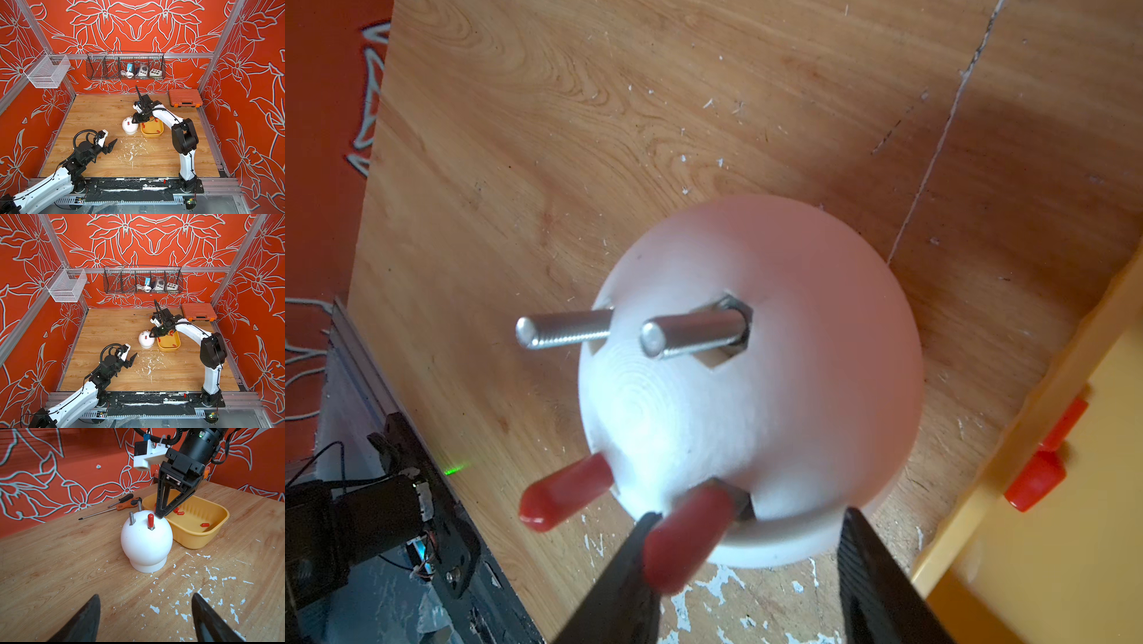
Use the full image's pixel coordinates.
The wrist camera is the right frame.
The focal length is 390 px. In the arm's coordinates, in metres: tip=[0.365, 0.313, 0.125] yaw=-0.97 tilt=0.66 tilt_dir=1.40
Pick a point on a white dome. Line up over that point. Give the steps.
White dome: pixel (750, 379)
Where the gripper would land: (755, 531)
Gap right in the picture ≈ 0.001 m
Gap up in the picture ≈ 0.035 m
Picture right, in the arm's axes = (cos(yaw), sin(yaw)) = (cos(-0.97), sin(-0.97)) = (0.565, -0.825)
Picture up, in the arm's axes = (-sin(yaw), cos(yaw)) = (0.825, 0.565)
Move = gap right * picture right + gap up * picture up = 0.001 * (0.565, -0.825) + 0.035 * (0.825, 0.565) = (0.029, 0.019) m
Target = tip + move = (0.365, 0.313) + (0.029, 0.019) = (0.394, 0.332) m
Distance to move = sqrt(0.029^2 + 0.019^2) = 0.035 m
Lined up already (within 0.02 m)? 0.035 >= 0.02, so no
